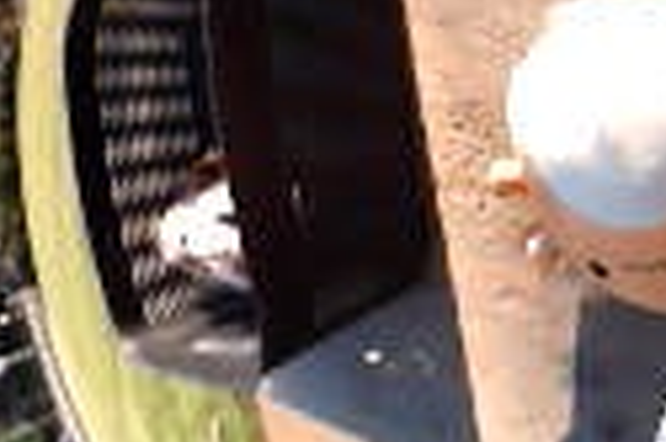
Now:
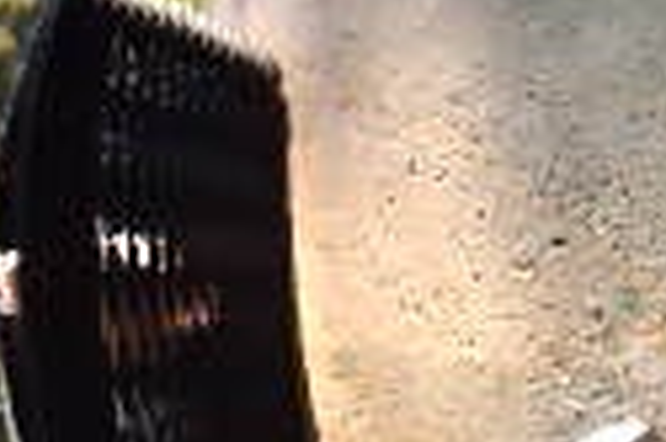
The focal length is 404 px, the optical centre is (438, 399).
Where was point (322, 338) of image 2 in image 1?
[439, 96]
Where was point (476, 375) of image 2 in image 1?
hidden
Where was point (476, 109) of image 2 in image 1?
out of view
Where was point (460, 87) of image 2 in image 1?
out of view
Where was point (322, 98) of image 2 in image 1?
out of view
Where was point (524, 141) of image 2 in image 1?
out of view
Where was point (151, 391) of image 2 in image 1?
[309, 106]
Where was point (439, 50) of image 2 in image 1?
out of view
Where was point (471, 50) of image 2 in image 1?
out of view
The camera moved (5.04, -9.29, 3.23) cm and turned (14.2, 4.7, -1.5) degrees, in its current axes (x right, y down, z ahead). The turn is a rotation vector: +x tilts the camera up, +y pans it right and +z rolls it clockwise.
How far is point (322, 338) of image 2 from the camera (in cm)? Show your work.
Match in image 1: (439, 96)
Lens distortion: too large to triangulate
Estimated depth ≈ 21.4 cm
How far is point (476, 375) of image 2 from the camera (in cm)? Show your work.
Match in image 1: hidden, so can't triangulate
Estimated depth ≈ 17.3 cm
